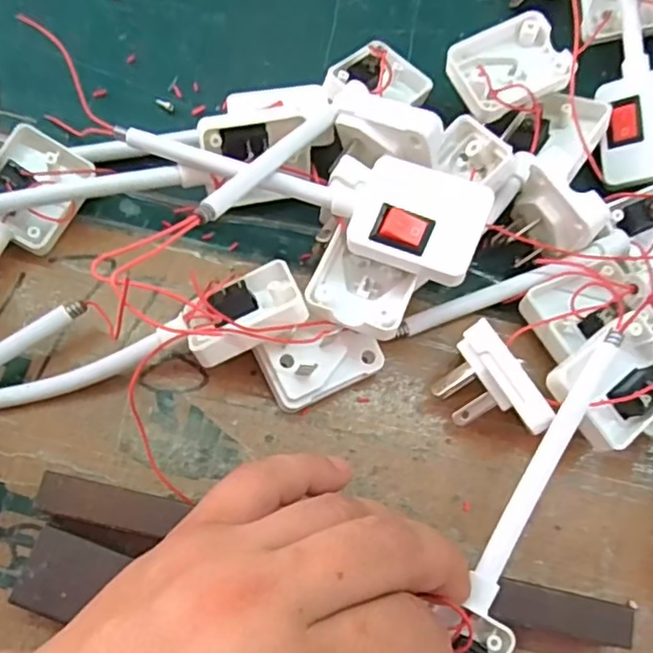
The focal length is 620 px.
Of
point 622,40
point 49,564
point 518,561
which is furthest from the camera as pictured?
point 622,40

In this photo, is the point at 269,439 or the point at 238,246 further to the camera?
the point at 238,246

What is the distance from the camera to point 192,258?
11.00 inches

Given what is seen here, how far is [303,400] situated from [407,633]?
0.113 meters

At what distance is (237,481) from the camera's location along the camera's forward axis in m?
0.188

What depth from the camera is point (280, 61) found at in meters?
0.335

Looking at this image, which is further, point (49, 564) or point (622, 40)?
point (622, 40)

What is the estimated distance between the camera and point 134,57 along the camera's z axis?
32.8 cm

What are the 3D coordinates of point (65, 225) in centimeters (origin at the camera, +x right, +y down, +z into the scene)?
(-11.6, -4.3, 27.6)

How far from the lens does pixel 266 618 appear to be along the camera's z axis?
0.135 m

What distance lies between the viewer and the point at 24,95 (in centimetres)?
31.3

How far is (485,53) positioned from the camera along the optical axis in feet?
1.025

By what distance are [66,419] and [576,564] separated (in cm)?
21.2

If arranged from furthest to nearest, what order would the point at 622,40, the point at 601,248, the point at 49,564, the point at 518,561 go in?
the point at 622,40
the point at 601,248
the point at 518,561
the point at 49,564

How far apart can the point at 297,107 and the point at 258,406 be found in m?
0.131

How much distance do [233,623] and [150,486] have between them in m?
0.115

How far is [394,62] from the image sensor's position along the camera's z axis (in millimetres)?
324

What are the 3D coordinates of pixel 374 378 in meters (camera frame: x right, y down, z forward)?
(0.020, 0.023, 0.264)

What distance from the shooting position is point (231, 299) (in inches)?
9.98

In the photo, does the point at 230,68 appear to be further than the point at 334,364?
Yes

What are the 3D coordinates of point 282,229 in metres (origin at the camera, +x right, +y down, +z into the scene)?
(-0.021, -0.043, 0.294)

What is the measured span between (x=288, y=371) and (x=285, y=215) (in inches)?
3.41
